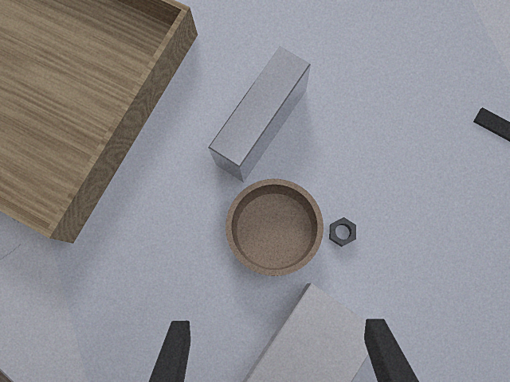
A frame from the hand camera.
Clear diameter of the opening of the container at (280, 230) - 52 mm
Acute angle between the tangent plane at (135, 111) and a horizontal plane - 90°
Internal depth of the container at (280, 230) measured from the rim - 20 mm
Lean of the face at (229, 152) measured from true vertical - 90°
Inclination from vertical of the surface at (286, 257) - 90°
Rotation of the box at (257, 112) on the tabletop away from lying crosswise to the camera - 56°
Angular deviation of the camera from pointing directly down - 12°
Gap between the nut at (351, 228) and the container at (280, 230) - 8 mm
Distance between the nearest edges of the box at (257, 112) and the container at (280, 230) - 9 mm
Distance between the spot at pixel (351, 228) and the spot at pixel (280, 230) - 46 mm
